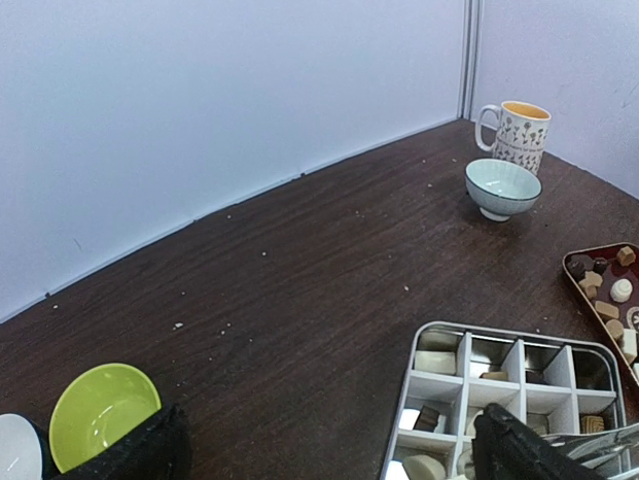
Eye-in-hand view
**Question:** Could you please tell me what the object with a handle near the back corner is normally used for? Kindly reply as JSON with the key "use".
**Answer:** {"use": "holding drinks such as coffee or tea"}

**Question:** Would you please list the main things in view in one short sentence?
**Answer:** I can see a patterned mug, a pale bowl, a green bowl, a divided tray and a red-brown tray of small sweets on a dark table.

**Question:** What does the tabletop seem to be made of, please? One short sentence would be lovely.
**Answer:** The tabletop seems to be made of dark wood or a wood-look laminate.

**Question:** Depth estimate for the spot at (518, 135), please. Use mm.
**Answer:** It's roughly 473mm from the lens.

